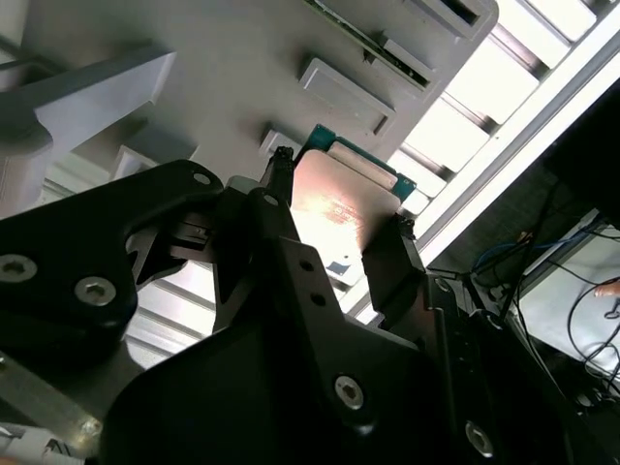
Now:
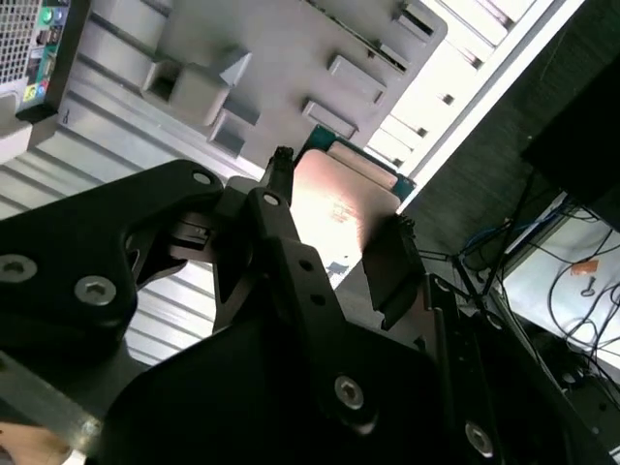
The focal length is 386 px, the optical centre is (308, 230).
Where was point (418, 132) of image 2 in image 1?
[441, 172]
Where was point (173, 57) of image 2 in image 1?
[49, 58]
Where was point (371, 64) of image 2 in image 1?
[369, 73]
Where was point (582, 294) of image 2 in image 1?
[606, 316]
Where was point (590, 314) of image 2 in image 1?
[613, 338]
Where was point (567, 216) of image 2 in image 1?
[592, 234]
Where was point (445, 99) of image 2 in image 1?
[483, 125]
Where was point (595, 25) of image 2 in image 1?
out of view
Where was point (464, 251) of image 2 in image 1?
[476, 269]
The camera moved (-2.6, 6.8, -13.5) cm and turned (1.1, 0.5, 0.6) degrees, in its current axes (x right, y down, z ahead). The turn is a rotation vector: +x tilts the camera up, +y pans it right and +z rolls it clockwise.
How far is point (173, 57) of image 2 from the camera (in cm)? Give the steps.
In image 1: (49, 58)
Lens distortion: small
Without the rotation = (49, 58) rotated by (-1.1, -0.5, -0.6) degrees = (45, 69)
Shift in x = 45 - 173 = -128 px
Pixels from centre = 45 - 308 = -263 px
Depth = (focal length * move right - pixels from centre * move ahead) / shift = (386 * (-2.6) - (-263) * (-13.5)) / (-128) = (-1003.6 - 3550.5) / (-128) = -4554.1 / (-128) = 35.6 cm
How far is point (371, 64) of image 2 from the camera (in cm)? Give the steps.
In image 1: (369, 73)
Lens distortion: small
Without the rotation = (369, 73) rotated by (-1.1, -0.5, -0.6) degrees = (364, 81)
Shift in y = 81 - 64 = 17 px
Pixels from centre = 81 - 230 = -149 px
Depth = (focal length * move down - pixels from centre * move ahead) / shift = (386 * 6.8 - (-149) * (-13.5)) / 17 = (2624.8 - 2011.5) / 17 = 613.3 / 17 = 36.1 cm
